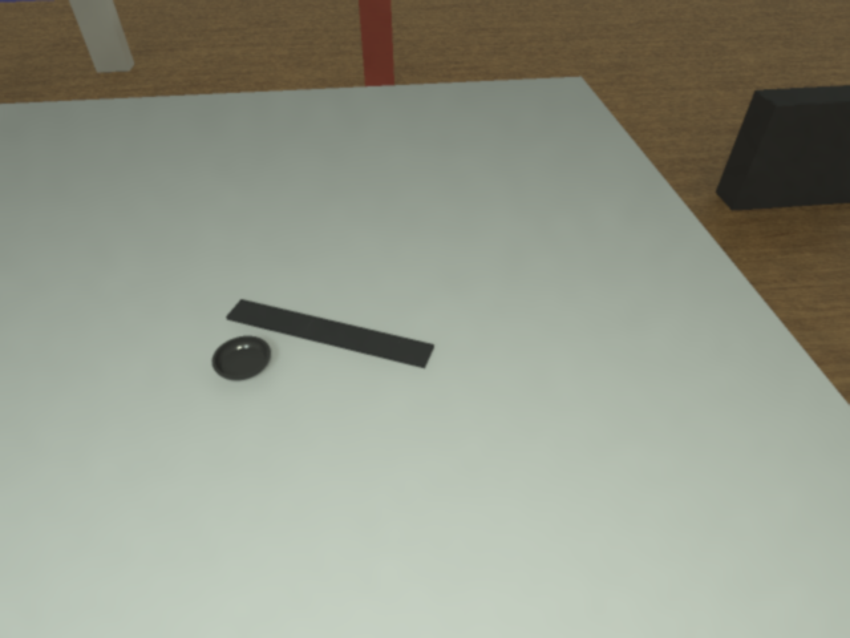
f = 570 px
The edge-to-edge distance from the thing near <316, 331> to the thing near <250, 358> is 2.1 centimeters.
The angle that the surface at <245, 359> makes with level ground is 0 degrees.
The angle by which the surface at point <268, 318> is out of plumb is 90 degrees.
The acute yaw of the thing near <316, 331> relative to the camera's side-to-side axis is 18 degrees.
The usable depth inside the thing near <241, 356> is 0.8 centimeters.
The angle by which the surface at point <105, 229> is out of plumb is 90 degrees.
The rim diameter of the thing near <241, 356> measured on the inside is 4.5 centimeters.
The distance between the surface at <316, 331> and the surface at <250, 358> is 6.4 centimeters.
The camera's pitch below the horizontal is 43 degrees.
